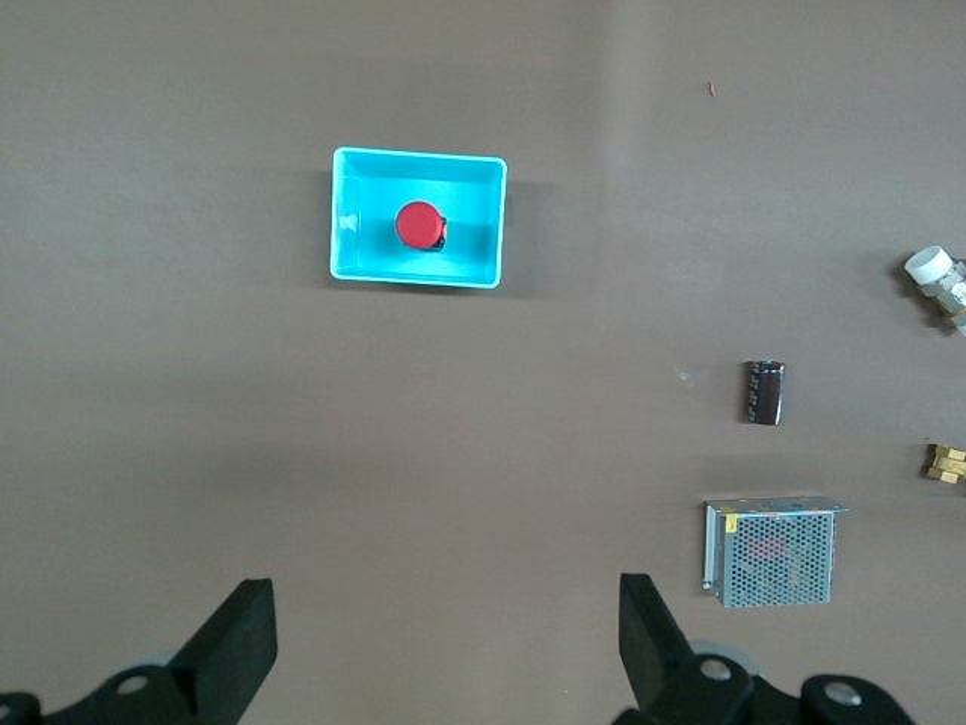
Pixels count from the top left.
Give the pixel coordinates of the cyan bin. <344, 227>
